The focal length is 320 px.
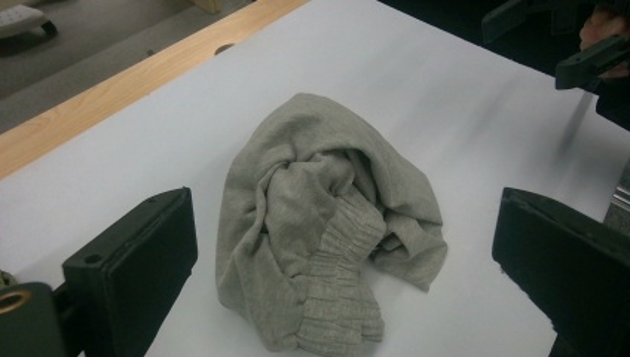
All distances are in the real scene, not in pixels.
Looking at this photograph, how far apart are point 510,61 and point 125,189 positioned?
0.538 metres

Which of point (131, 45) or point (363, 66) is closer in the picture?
point (363, 66)

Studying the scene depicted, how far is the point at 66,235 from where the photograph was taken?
30.7 cm

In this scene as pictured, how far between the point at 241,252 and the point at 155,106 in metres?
0.286

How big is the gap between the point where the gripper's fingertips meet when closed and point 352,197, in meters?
0.127

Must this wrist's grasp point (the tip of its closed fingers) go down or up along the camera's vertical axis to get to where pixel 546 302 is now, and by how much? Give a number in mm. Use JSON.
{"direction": "down", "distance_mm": 22}

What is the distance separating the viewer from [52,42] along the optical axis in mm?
1488

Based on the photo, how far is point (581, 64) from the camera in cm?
22.0

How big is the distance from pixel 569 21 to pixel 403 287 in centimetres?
27.5

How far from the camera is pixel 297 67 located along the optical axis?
0.450 m

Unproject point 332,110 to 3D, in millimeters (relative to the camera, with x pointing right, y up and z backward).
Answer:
(12, 47, -225)

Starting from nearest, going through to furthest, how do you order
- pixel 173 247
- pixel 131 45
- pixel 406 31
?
pixel 173 247
pixel 406 31
pixel 131 45

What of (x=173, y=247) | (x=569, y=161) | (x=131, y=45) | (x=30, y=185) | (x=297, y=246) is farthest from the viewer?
(x=131, y=45)

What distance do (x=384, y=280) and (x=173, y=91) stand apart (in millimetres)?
346

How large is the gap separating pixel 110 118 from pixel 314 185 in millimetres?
319

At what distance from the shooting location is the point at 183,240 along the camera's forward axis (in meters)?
0.083

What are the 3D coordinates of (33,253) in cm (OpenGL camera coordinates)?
(-26.1, -6.9, -29.7)

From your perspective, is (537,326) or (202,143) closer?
(537,326)

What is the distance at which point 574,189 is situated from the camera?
0.351 meters

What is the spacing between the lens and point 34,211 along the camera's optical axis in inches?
12.61

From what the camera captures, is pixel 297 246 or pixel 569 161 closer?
pixel 297 246

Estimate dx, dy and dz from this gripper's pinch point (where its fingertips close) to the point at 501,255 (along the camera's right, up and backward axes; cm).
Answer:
(4.2, -1.4, 2.5)

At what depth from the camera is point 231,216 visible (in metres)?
0.232

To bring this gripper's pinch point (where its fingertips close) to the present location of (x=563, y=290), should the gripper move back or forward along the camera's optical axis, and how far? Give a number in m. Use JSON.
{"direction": "back", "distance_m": 0.043}

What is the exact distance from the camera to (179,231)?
0.080m

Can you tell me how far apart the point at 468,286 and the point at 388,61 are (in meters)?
0.318

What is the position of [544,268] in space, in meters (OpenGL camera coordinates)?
(0.054, -0.021, -0.075)
